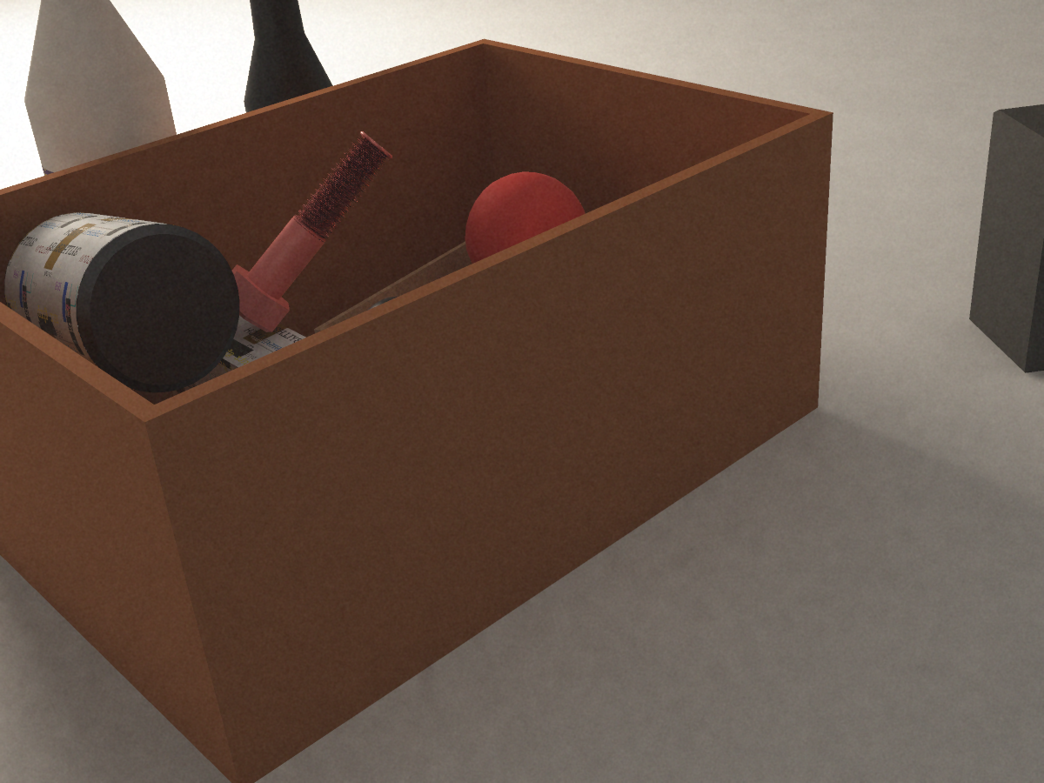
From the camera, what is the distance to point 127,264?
537 mm

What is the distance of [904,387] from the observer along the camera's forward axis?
72.3 cm

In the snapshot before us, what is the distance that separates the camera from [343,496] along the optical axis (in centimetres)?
48.2

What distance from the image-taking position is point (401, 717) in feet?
1.72

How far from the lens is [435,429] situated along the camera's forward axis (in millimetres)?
505

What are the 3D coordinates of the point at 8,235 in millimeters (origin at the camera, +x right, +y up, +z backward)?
(-251, 76, -619)

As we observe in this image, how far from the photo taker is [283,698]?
0.49 m

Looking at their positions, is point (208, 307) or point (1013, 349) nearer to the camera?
point (208, 307)

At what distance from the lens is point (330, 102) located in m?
0.72

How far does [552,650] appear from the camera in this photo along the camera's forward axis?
55.3cm

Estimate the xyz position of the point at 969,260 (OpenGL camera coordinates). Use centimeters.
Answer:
(30.4, 8.9, -86.0)

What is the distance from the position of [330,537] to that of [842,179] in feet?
2.14

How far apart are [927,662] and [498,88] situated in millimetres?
441

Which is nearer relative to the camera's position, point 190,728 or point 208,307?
point 190,728

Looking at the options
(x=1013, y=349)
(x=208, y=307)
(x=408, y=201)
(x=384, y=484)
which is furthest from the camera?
(x=408, y=201)

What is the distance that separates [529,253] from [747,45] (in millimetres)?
931

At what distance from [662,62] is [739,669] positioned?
0.91m
